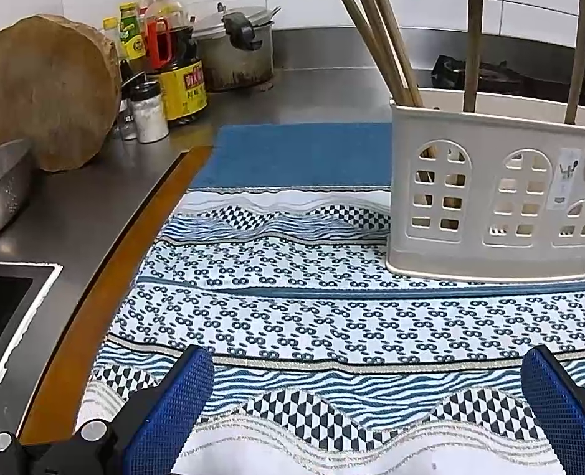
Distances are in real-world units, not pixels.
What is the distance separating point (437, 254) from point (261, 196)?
223 mm

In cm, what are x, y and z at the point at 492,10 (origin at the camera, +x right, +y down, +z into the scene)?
(52.2, -64.4, 82.4)

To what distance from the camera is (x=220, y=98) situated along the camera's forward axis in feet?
2.767

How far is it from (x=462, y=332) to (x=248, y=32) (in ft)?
2.224

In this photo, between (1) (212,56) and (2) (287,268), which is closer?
(2) (287,268)

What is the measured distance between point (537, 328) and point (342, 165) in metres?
0.308

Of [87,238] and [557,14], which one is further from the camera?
[557,14]

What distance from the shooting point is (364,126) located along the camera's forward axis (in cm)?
54.3

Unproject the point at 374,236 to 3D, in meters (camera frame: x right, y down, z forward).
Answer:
(0.078, -0.001, 0.362)

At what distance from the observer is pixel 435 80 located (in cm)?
82.9

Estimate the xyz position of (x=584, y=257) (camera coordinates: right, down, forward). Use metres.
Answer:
(0.250, 0.017, 0.263)

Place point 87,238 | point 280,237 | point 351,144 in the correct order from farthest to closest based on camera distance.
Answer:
point 351,144
point 87,238
point 280,237

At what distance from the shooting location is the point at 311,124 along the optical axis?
564 millimetres

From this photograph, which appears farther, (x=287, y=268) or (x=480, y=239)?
(x=287, y=268)

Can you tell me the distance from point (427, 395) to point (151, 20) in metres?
0.738

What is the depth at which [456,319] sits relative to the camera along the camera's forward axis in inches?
10.75

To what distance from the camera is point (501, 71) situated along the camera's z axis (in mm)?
741

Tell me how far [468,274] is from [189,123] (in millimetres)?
626

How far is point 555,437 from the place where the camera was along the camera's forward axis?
7.3 cm

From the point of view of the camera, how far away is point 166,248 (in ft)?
1.252

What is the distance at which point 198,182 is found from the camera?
1.597ft

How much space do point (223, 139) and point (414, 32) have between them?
2.200ft

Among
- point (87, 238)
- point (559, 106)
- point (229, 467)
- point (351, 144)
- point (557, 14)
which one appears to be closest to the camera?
point (229, 467)
